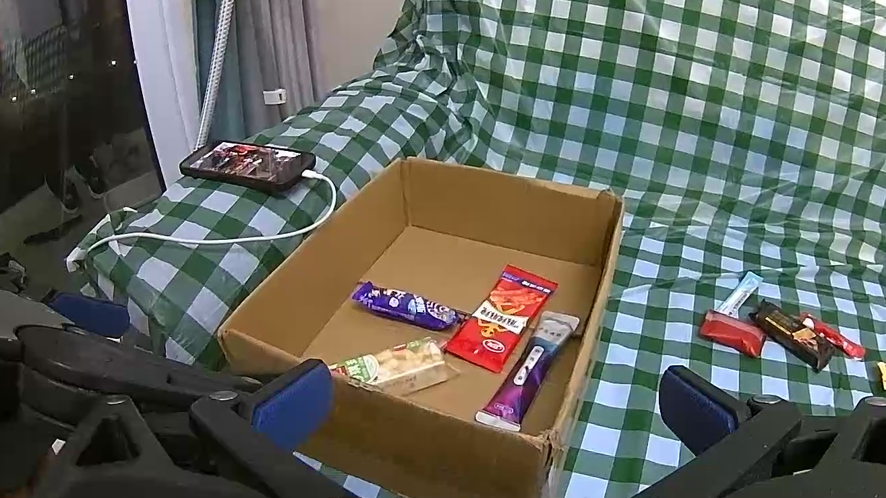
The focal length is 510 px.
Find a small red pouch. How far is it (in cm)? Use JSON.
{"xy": [735, 333], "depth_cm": 53.6}
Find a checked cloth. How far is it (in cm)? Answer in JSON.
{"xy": [824, 132], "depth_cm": 67.5}
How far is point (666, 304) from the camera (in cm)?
60.1
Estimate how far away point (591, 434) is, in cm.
44.6
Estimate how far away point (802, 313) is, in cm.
56.8
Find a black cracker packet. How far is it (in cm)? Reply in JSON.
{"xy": [787, 330], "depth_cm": 52.8}
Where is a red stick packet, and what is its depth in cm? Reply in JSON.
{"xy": [487, 336], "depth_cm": 50.2}
